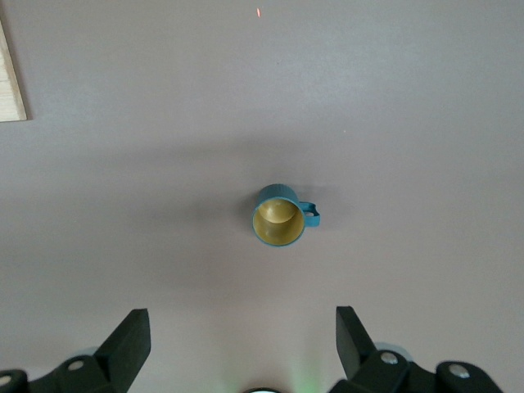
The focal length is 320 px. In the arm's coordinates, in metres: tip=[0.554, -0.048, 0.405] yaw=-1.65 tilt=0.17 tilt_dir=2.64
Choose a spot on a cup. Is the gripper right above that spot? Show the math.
Cup: at (280, 216)
Spot straight below the gripper: (271, 170)
Gap right in the image ≈ 0.017 m
Gap up in the image ≈ -0.083 m
Image right, in the arm's axes = (cos(yaw), sin(yaw)) = (cos(-1.65), sin(-1.65)) = (-0.079, -0.997)
Image up, in the arm's axes = (-sin(yaw), cos(yaw)) = (0.997, -0.079)
Move = gap right · image right + gap up · image up = 0.017 · (-0.079, -0.997) + (-0.083) · (0.997, -0.079) = (-0.084, -0.010) m
Goal = tip + move = (0.554, -0.048) + (-0.084, -0.010) = (0.470, -0.058) m
Distance to move = √((-0.084)² + (-0.010)²) = 0.085 m
Lined up (within 0.02 m)? 0.085 ≥ 0.02, so no
